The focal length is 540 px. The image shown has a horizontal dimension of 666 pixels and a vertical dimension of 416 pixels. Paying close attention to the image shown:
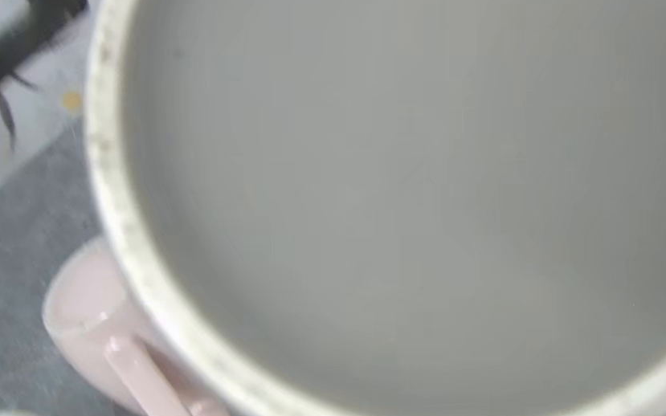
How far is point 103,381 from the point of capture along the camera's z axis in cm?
30.8

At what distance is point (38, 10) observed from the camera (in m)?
0.178

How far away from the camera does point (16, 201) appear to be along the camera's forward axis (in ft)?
1.957

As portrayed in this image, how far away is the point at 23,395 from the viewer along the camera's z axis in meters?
0.444

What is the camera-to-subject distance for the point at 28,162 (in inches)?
26.34

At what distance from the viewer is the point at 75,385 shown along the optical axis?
1.402ft

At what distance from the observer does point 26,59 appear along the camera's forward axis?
0.183m
